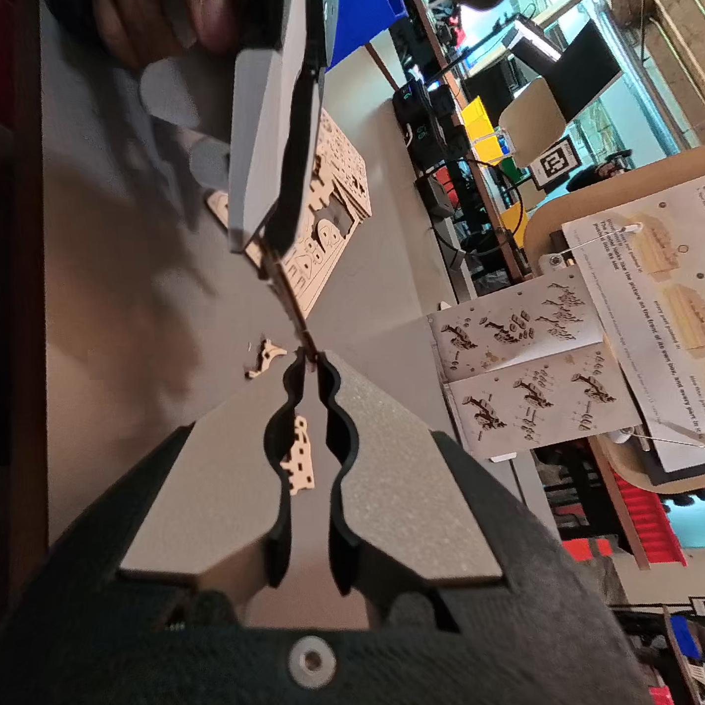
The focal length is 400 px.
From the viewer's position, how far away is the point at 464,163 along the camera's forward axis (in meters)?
2.192

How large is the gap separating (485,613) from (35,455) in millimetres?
131

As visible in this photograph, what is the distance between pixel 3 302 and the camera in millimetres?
217

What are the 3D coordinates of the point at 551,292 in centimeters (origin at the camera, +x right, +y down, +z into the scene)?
(20.7, -6.2, 45.6)

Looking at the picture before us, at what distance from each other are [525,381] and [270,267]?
0.344m

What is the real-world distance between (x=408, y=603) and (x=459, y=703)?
0.55 inches

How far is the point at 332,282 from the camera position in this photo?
324 mm

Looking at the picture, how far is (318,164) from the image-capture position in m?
0.352

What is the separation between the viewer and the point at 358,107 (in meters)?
0.584

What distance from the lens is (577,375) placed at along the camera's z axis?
432 mm

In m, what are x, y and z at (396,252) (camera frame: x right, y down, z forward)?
(0.047, -0.117, 0.492)

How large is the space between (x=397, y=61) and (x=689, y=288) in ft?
2.771

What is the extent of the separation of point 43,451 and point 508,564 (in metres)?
0.131

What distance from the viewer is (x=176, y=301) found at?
7.12 inches

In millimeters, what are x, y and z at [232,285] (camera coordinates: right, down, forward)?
(-68, -37, 219)

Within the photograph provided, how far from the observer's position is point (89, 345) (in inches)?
5.42

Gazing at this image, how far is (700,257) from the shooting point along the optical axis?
463mm

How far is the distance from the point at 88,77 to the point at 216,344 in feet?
0.450
